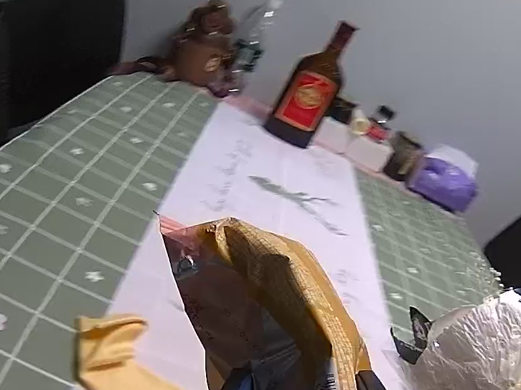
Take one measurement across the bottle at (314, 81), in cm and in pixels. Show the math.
Physical size: about 8.9 cm
Edges: (294, 70), (337, 93)
Size in the image = sqrt((337 - 294)^2 + (93 - 70)^2) = 49 px
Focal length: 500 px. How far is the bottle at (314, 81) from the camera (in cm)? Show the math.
Distance = focal length * physical size / size in the image = 500 * 8.9 / 49 = 90.8 cm
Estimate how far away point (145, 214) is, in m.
0.512
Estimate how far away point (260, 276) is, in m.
0.149
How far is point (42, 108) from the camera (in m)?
0.574
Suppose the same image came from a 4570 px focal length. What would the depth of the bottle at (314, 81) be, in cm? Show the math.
Distance = focal length * physical size / size in the image = 4570 * 8.9 / 49 = 830.1 cm
